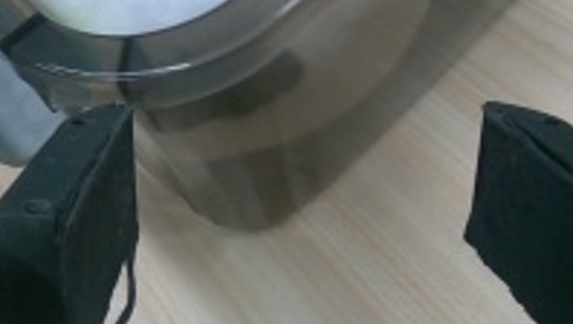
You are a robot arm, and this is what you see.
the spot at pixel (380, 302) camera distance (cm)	21.4
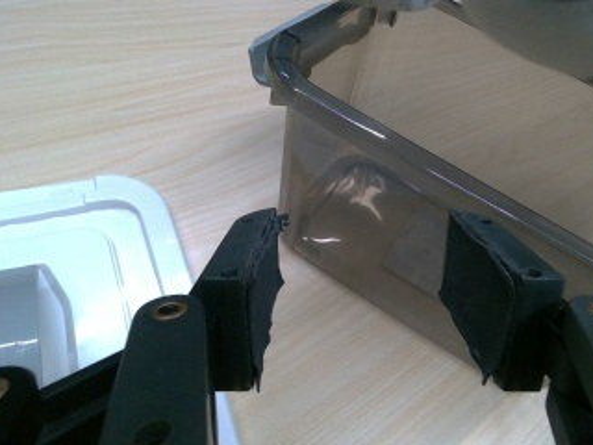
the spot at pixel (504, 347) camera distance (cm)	7.2
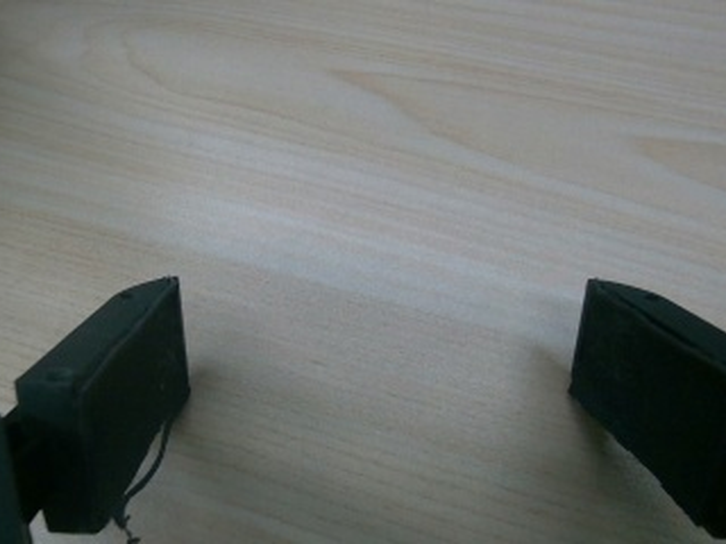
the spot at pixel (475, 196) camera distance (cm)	12.9
